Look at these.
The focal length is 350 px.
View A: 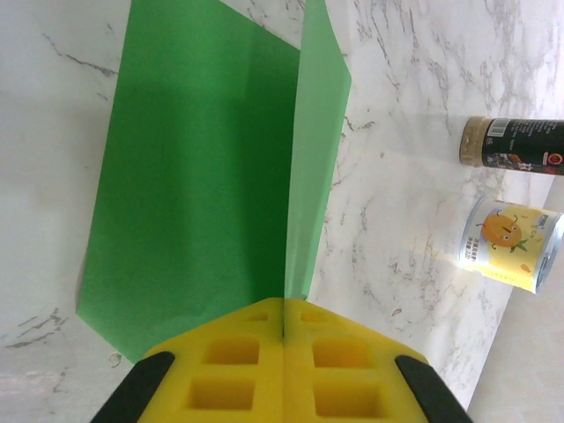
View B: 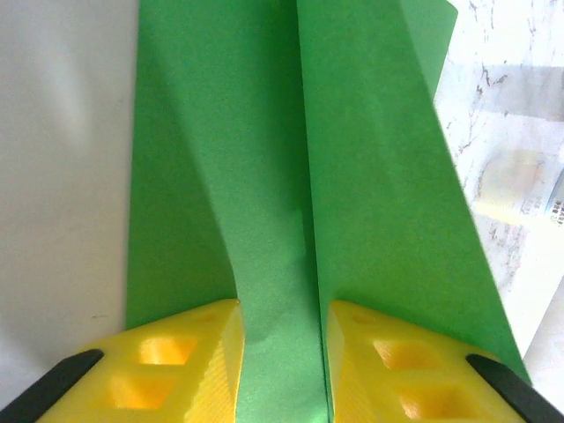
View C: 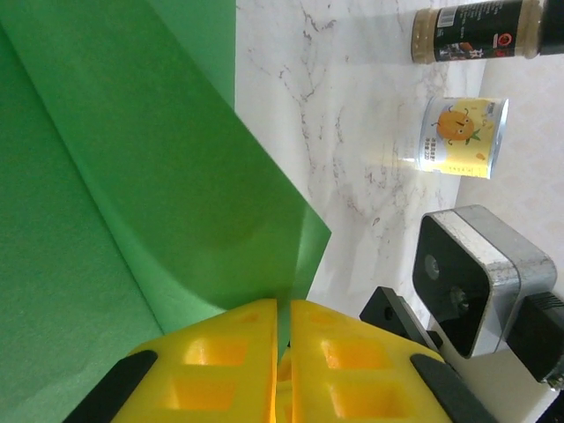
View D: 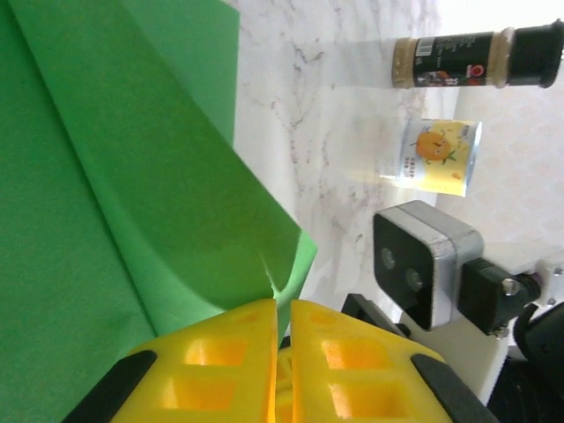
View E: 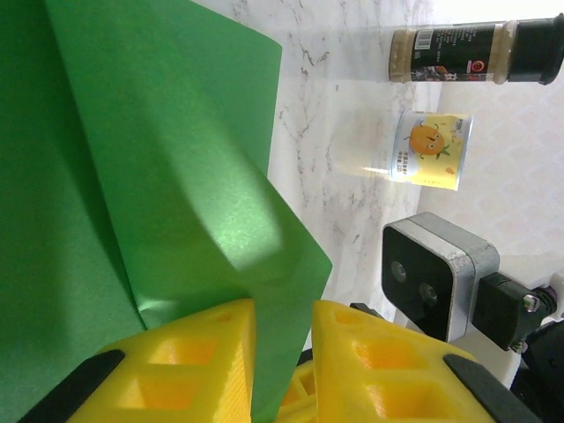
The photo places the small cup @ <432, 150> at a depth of 32 cm.
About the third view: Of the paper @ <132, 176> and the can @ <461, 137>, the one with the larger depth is the can.
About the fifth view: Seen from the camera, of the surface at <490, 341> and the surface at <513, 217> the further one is the surface at <513, 217>.
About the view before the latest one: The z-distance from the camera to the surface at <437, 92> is 45 cm.
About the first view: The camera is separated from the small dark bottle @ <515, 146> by 23 cm.
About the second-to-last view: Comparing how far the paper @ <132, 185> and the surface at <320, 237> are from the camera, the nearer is the paper @ <132, 185>.
